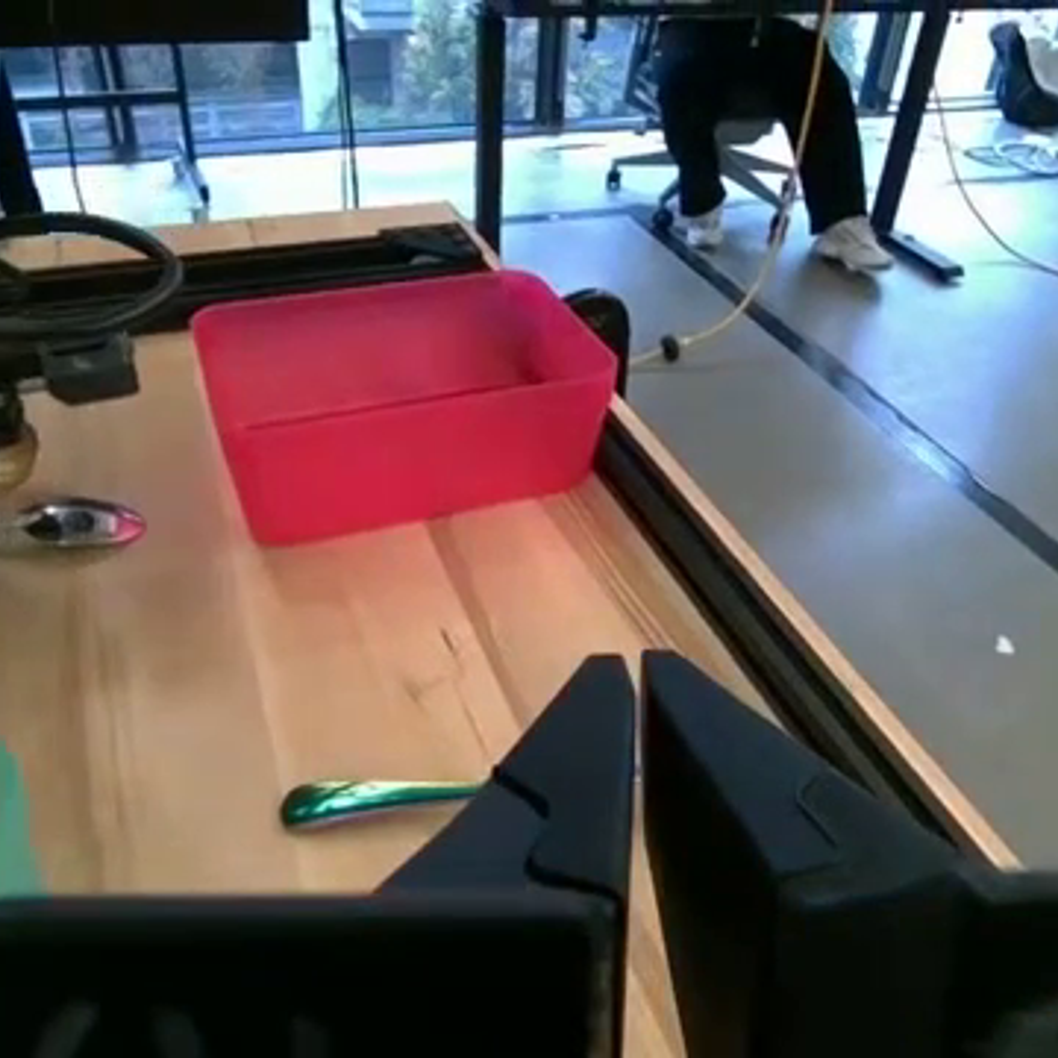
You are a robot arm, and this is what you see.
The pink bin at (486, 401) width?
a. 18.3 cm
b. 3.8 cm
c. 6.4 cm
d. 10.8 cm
a
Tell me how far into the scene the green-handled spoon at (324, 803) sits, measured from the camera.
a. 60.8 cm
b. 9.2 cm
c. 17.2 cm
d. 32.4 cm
d
